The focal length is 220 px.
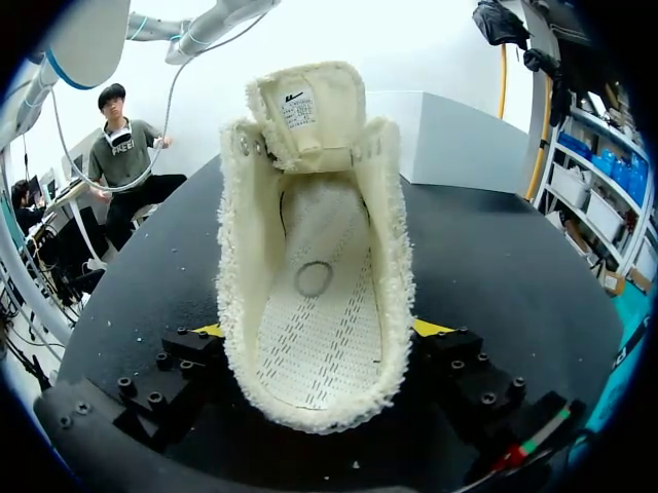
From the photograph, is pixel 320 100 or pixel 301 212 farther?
pixel 301 212

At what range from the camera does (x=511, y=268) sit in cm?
15.4

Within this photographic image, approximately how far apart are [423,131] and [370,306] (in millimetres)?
260

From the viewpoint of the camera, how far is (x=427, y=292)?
13.9cm

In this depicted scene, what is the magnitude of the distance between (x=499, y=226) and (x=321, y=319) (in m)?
0.252

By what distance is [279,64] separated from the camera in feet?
3.344

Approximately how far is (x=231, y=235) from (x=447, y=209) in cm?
24.9

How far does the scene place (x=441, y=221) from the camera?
0.713 ft

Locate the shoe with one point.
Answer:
[314, 309]

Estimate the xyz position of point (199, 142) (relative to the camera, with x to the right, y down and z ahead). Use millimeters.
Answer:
(-965, -754, 1267)

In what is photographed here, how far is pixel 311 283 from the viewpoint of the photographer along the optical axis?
0.423ft

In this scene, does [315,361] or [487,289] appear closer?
[315,361]

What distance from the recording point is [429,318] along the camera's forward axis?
0.400ft

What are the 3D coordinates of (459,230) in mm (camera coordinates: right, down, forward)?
(138, -14, 203)

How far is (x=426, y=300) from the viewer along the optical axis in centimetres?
13.4

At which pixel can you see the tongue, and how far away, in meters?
(306, 114), 0.141 meters

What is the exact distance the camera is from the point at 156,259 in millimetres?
158

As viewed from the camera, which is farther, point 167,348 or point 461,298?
point 461,298

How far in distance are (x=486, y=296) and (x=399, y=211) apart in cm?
11.7
